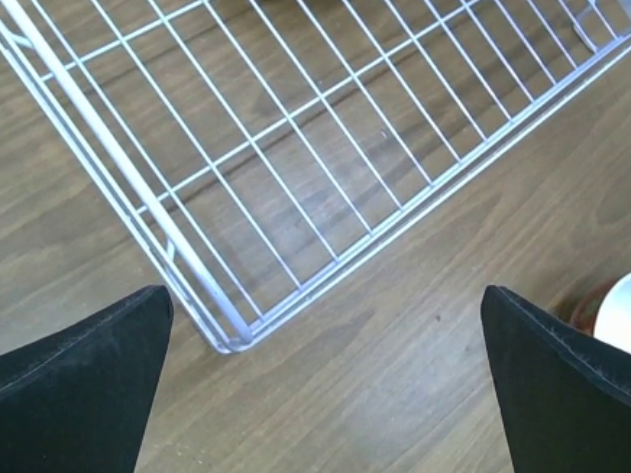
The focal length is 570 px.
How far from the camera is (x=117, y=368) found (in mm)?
119

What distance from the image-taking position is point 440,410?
0.37 metres

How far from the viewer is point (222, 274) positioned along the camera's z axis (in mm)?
349

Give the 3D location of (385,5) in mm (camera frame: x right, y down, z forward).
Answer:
(53, -173, 417)

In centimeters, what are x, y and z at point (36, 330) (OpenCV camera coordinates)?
(-15.1, 5.1, 31.7)

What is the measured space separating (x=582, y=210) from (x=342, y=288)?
20.8cm

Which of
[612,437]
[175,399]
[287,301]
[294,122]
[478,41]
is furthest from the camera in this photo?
[478,41]

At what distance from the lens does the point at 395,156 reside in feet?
1.30

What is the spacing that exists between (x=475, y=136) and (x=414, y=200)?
0.08 m

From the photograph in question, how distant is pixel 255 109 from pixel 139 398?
0.27 m

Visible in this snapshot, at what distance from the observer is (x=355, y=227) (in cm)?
37.8

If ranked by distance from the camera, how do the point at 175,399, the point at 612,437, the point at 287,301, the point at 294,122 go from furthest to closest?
the point at 294,122 > the point at 287,301 > the point at 175,399 > the point at 612,437

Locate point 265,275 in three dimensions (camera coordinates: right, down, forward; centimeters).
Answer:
(-3.1, 2.4, 35.6)

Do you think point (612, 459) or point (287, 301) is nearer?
point (612, 459)

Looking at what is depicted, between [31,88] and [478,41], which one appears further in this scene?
[478,41]

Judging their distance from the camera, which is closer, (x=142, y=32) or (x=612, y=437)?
(x=612, y=437)

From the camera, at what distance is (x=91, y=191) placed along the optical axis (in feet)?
1.11

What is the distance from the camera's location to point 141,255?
339 mm

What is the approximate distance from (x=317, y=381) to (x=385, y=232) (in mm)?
107

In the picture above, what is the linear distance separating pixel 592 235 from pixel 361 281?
7.73 inches

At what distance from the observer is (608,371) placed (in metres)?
0.09

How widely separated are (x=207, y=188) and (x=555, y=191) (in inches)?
10.27

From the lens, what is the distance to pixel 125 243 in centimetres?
33.8
